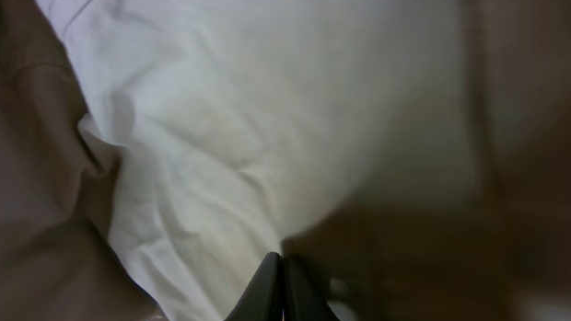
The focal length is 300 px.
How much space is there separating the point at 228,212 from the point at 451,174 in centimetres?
7.8

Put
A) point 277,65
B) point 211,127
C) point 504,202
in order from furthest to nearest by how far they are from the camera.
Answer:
point 211,127
point 277,65
point 504,202

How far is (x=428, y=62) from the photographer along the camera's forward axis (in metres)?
0.065

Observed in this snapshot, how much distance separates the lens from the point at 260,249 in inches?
4.27

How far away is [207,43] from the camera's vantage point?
0.328 ft

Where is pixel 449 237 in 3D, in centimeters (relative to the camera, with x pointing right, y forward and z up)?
(4.1, 7.5, -1.9)

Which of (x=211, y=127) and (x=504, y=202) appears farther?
(x=211, y=127)

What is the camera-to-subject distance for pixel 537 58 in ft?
0.177

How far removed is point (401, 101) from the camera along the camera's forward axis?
0.071m

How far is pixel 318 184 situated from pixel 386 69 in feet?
0.123

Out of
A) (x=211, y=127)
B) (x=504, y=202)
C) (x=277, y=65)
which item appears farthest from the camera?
(x=211, y=127)

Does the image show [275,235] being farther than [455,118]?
Yes

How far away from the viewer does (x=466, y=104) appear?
6.4cm

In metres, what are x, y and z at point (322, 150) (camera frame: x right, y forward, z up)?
(0.011, 0.086, 0.003)

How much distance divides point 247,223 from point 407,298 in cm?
5.8

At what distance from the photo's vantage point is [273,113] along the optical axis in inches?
3.67

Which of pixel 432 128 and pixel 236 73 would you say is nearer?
pixel 432 128

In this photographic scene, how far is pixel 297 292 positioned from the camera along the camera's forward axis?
0.066m

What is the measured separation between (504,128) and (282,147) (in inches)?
2.22

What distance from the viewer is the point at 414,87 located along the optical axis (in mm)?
68

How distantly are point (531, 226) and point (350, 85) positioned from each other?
5.1cm

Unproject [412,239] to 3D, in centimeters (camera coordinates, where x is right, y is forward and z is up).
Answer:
(3.4, 8.0, -2.1)

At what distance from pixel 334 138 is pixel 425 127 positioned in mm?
23
